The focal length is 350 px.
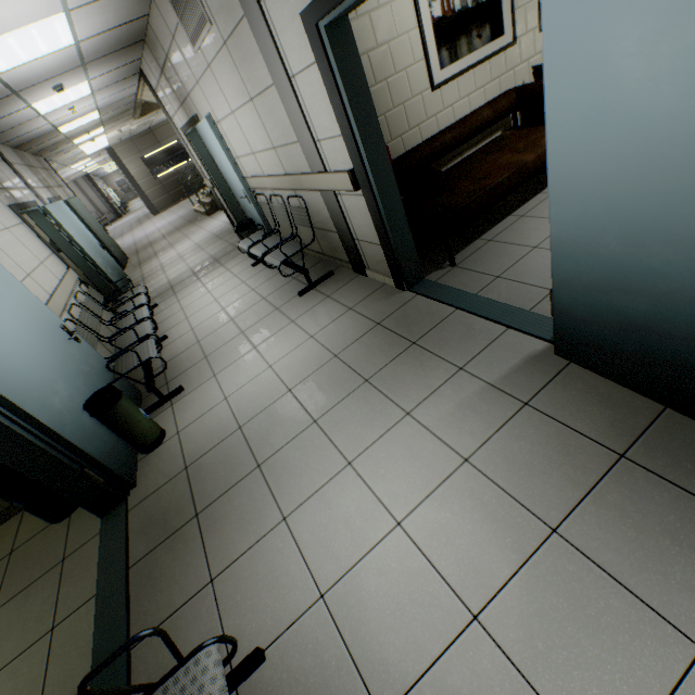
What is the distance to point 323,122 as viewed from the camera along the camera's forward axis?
2.88m

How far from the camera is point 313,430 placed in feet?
8.28

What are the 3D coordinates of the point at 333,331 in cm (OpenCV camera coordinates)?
(-13, -15, 340)

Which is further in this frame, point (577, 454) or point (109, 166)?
point (109, 166)

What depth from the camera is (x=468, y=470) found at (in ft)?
6.14

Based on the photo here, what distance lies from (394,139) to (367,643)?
403 cm

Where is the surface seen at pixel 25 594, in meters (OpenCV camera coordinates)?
(-2.23, 1.71, 2.41)

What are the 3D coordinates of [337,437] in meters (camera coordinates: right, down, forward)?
(-0.07, 0.62, 2.39)

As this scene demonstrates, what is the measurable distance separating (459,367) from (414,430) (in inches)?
23.0

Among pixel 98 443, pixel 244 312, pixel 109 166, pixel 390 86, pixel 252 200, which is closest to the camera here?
pixel 98 443

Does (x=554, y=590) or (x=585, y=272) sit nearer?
(x=554, y=590)

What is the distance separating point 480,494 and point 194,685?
4.55 feet

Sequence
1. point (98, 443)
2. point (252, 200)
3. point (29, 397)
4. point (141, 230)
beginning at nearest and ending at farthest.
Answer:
1. point (29, 397)
2. point (98, 443)
3. point (252, 200)
4. point (141, 230)

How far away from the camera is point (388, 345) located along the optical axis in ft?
9.57

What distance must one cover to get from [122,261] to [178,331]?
22.8 feet

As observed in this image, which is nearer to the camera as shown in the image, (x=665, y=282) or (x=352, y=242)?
(x=665, y=282)

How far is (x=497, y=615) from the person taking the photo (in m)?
1.39

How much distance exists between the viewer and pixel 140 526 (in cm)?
247

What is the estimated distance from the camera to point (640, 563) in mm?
1348

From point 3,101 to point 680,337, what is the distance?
7.95m

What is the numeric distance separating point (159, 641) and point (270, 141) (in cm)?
441

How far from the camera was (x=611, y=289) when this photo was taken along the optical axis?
5.21 ft

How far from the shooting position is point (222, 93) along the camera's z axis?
13.9ft
